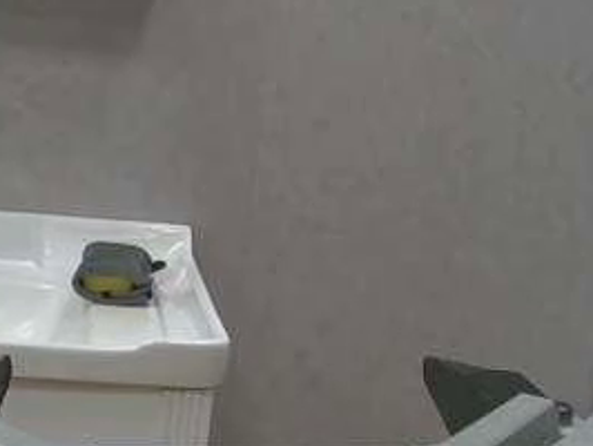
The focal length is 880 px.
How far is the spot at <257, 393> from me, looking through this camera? 1395 millimetres
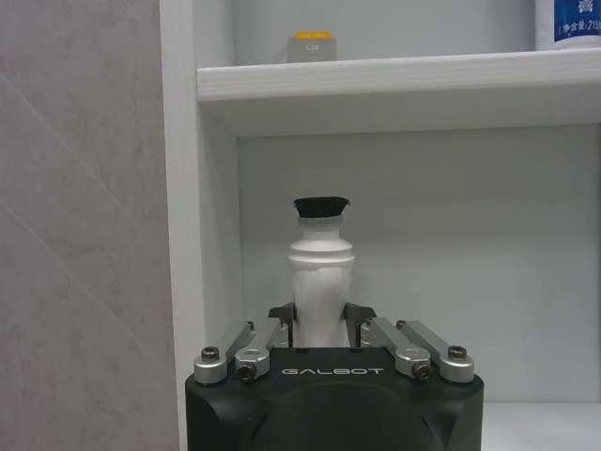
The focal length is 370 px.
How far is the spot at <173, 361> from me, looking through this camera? 301 millimetres
